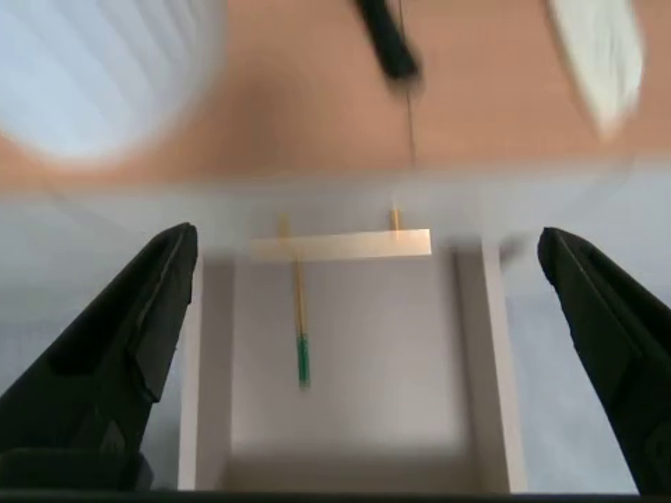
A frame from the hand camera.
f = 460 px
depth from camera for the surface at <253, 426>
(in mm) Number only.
616

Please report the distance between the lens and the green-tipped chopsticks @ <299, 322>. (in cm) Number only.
64.2

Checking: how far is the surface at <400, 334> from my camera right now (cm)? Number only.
63.1

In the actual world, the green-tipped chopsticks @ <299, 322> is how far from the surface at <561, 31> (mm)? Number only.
474

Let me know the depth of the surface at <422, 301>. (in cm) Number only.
63.3

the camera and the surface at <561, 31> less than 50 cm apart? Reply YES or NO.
YES

